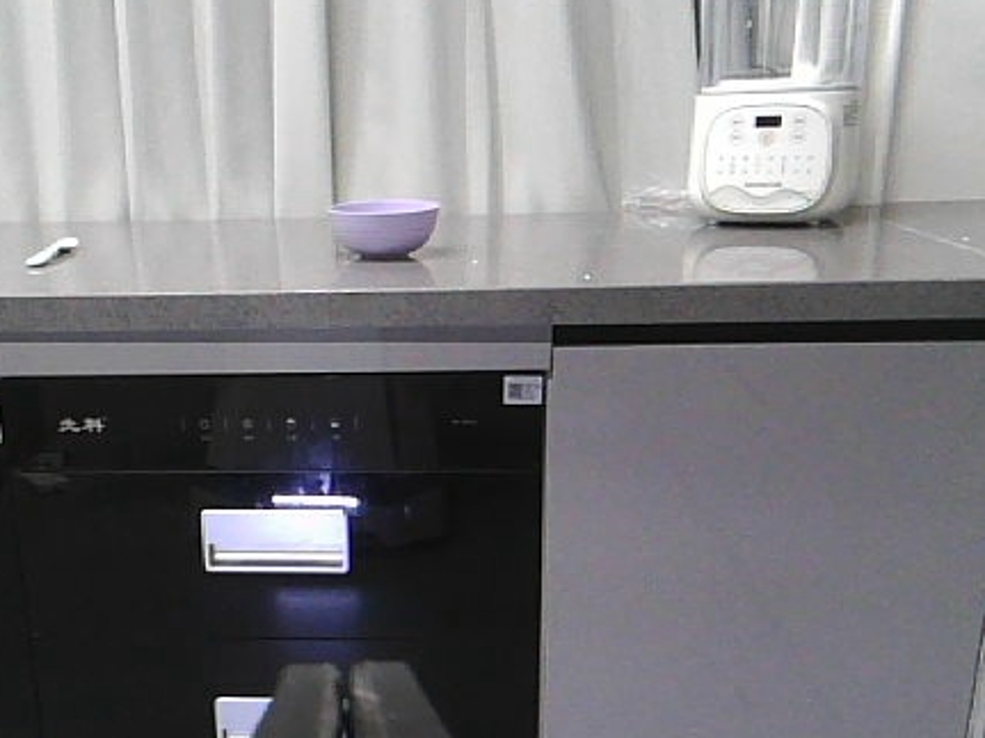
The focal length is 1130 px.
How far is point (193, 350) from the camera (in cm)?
118.0
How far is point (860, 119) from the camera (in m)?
1.450
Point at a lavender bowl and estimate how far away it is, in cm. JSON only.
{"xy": [387, 225], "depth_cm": 127.1}
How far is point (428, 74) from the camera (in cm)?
165.9
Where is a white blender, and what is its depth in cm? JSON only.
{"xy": [775, 92], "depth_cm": 137.3}
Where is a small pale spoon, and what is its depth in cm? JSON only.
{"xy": [51, 247], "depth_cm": 141.7}
